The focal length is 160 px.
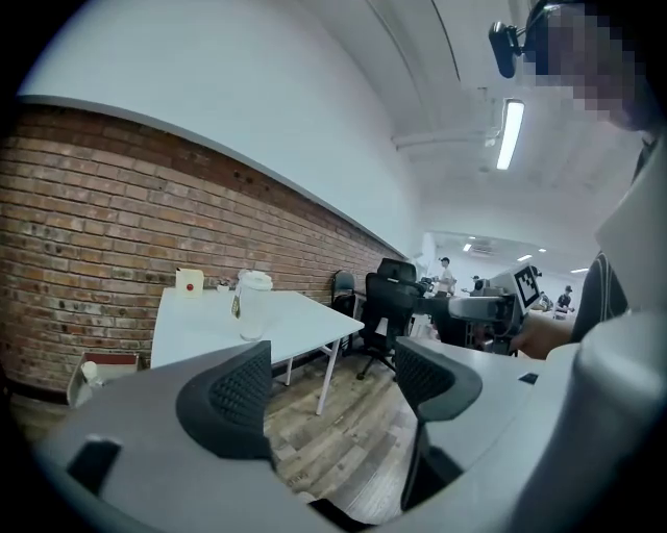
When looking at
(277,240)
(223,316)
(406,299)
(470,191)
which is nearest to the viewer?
(223,316)

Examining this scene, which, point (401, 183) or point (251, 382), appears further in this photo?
point (401, 183)

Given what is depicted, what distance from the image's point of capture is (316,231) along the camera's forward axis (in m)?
1.20

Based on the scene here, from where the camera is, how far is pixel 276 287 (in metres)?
1.00

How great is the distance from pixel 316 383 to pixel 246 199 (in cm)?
142.4

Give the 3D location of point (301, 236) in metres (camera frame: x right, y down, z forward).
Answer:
(-0.233, -0.202, 1.099)

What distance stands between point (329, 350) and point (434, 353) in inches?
34.07

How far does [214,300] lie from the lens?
579 mm

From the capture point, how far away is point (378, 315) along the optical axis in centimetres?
133.3

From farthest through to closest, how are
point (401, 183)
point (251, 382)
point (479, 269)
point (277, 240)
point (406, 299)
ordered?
point (479, 269) → point (401, 183) → point (406, 299) → point (277, 240) → point (251, 382)

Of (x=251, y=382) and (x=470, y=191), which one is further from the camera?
(x=470, y=191)

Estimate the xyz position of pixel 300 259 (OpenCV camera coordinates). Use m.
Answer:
(-0.245, -0.039, 1.128)

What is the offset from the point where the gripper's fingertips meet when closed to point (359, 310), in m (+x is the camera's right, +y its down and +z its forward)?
(0.263, 0.451, 1.570)

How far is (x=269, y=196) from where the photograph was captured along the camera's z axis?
0.85 m

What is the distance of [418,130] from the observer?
5.512ft

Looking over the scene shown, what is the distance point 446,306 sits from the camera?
158 millimetres

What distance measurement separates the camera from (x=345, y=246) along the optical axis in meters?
1.52

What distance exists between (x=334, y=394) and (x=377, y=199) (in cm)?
188.4

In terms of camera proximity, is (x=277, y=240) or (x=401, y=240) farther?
(x=401, y=240)

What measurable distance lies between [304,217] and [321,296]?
2.250 feet

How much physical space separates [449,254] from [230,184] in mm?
5043

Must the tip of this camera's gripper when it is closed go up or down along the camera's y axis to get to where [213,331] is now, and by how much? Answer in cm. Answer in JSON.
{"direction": "down", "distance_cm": 14.3}

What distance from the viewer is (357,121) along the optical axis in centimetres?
112.0

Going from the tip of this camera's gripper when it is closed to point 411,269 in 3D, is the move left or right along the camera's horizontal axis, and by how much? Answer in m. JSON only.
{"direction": "right", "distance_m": 0.609}

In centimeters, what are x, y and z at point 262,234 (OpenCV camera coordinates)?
(-42.5, -17.9, 87.0)

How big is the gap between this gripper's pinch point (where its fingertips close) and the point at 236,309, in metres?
0.42

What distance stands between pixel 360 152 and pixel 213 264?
1.42 meters
